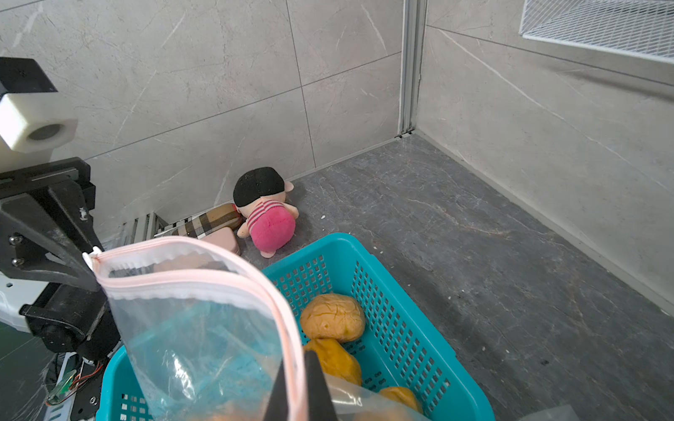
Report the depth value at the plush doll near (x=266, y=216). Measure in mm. 516
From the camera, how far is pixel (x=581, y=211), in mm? 487
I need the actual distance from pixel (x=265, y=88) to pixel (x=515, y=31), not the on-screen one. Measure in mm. 469
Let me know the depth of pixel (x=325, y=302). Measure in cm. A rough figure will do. 40
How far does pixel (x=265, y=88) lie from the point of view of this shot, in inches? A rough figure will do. 24
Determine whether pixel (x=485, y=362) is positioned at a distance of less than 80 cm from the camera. Yes
